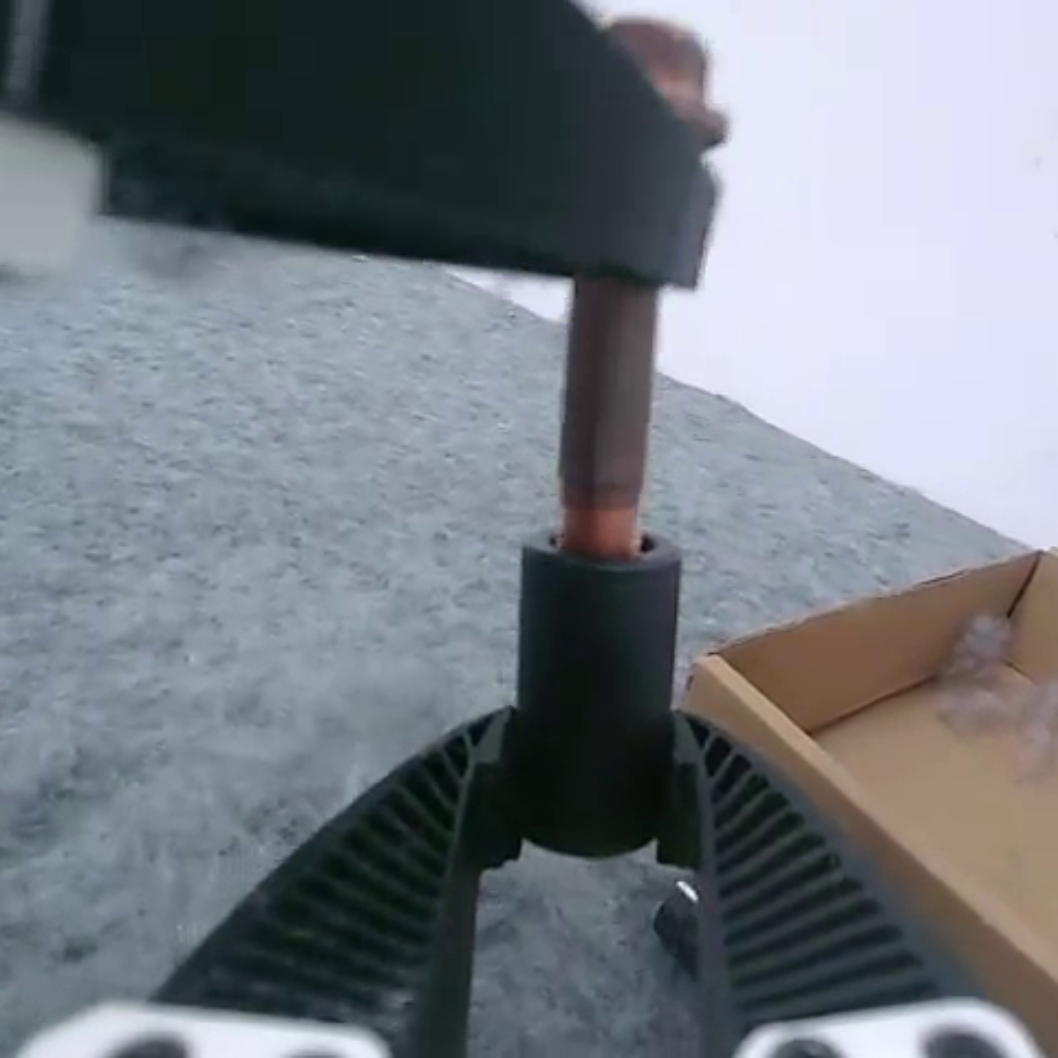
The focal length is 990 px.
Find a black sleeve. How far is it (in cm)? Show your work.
Location: (594, 664)
Edge pixels: (516, 690), (670, 699)
Size in pixels = √((670 − 516)² + (699 − 690)²) = 154 px
True size ≈ 1.9 cm
Distance from the camera = focal length × true size ÷ size in pixels = 990 × 1.9 ÷ 154 = 12.2 cm
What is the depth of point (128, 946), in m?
0.167
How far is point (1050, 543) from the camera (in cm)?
43.6
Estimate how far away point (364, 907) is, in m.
0.088
